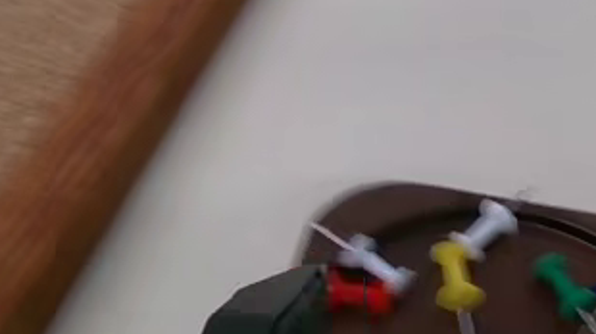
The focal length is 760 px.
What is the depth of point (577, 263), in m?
0.170
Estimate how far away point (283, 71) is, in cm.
19.8
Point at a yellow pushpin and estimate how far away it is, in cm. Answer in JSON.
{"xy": [456, 296], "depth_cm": 15.9}
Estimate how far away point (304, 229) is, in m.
0.170
